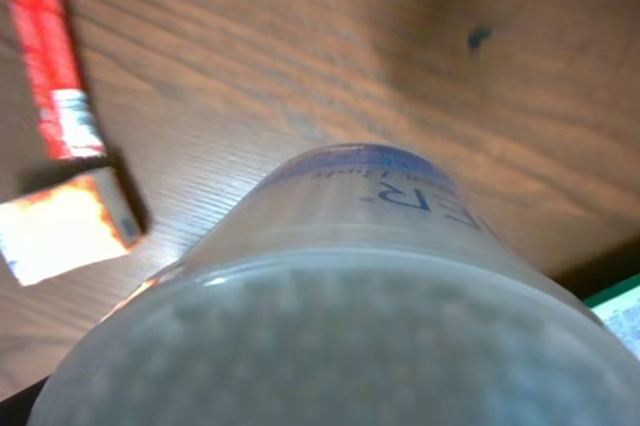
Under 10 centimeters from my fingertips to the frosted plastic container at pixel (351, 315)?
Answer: Yes
